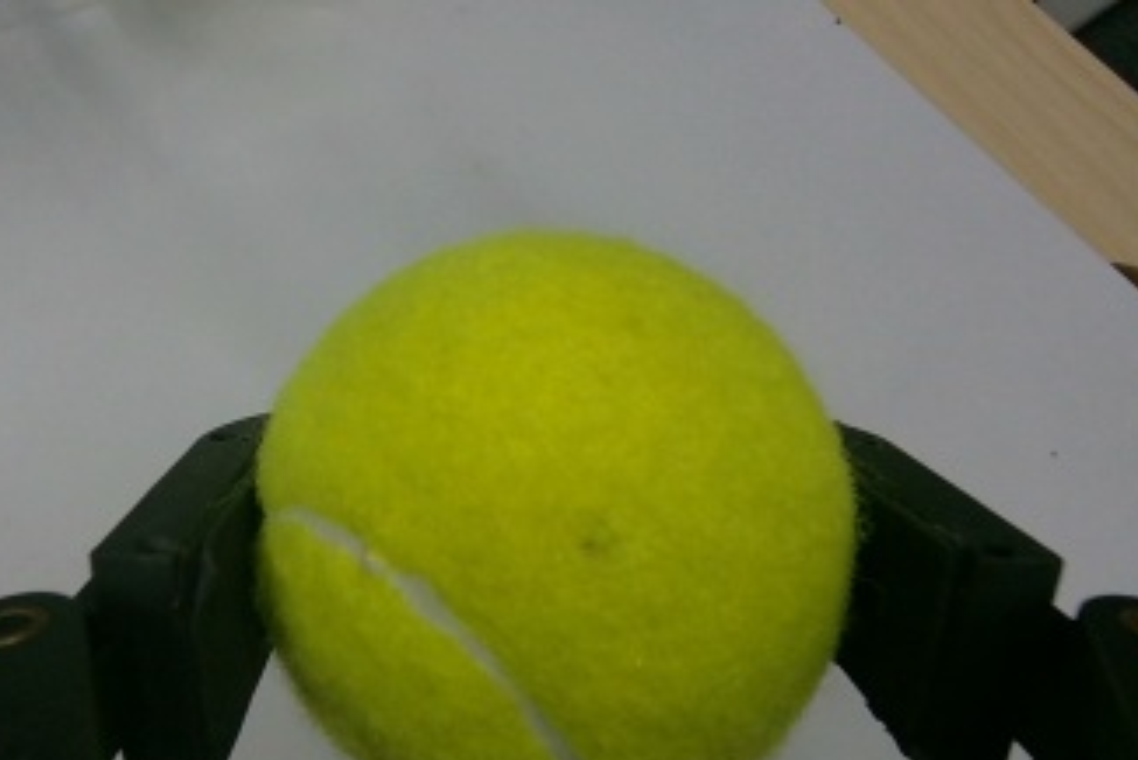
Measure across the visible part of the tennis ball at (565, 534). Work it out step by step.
True size ≈ 5.9 cm
Edges: (264, 534), (852, 534)
Apparent size = 852 − 264 = 588 px
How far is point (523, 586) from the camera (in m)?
0.065
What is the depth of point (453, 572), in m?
0.066
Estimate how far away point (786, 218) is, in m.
0.244
